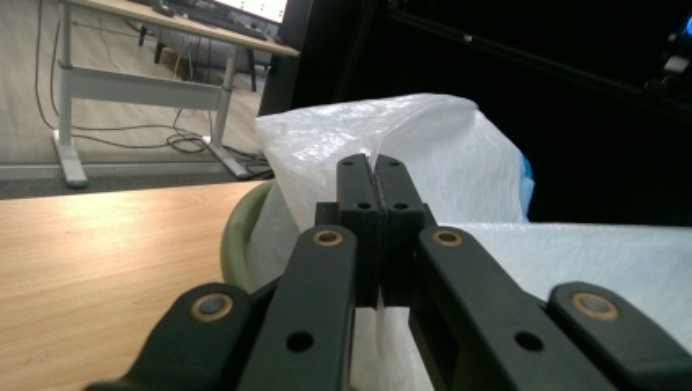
Camera distance of the point at (152, 176), in cm?
Estimated at 170 cm.
Work out how far the point at (160, 111) is from the camera's viewpoint. I need it in cm.
I'd say 238 cm.
Estimate the distance from the camera to the point at (149, 44). I need it in cm.
About 378 cm.
